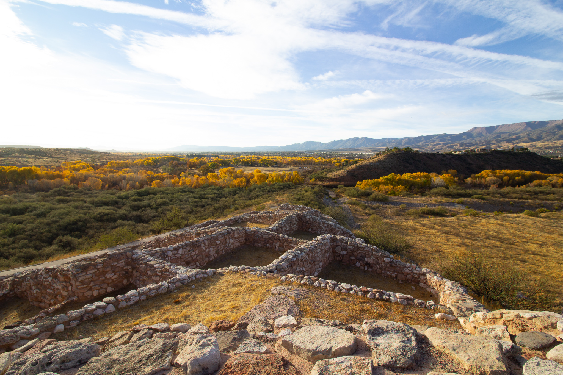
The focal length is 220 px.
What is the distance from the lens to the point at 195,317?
4.97 metres

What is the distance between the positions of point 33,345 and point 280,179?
33.1 metres

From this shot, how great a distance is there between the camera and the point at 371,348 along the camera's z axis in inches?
117

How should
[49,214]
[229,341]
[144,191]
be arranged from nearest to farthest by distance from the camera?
[229,341] < [49,214] < [144,191]

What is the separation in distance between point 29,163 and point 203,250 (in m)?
52.6

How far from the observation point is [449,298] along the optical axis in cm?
582

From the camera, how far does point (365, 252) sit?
29.5 feet

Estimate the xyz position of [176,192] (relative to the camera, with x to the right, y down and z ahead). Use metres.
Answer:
(-12.23, 0.64, 25.59)

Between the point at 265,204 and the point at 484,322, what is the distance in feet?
58.0

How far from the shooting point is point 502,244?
13820 mm

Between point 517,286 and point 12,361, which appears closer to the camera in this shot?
point 12,361

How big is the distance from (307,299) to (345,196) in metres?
28.5

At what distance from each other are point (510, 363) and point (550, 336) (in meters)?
0.90

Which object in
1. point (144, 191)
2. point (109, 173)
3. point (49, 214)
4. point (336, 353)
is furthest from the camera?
point (109, 173)

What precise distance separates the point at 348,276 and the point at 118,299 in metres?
7.45

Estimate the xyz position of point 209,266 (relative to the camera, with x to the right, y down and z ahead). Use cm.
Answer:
(-301, 329, 920)

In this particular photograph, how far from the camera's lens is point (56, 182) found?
2519cm

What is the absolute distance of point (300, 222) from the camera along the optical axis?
1412 centimetres

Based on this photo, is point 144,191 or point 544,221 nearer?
point 544,221

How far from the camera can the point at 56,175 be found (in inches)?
1078

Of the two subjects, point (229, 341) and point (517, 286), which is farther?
point (517, 286)

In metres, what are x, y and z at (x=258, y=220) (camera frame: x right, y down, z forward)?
(-1.53, 2.20, 14.66)

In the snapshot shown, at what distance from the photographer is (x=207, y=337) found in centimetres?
319
